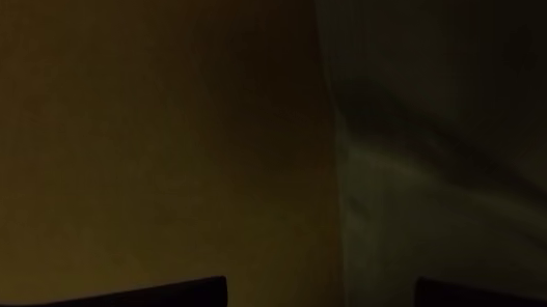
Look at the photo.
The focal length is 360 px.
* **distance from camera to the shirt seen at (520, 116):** 0.14 metres
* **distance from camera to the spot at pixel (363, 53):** 0.14 metres
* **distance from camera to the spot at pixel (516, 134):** 0.14 metres
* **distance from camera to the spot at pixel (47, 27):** 0.14 metres
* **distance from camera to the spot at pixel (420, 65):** 0.14 metres
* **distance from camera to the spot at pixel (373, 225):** 0.15 metres
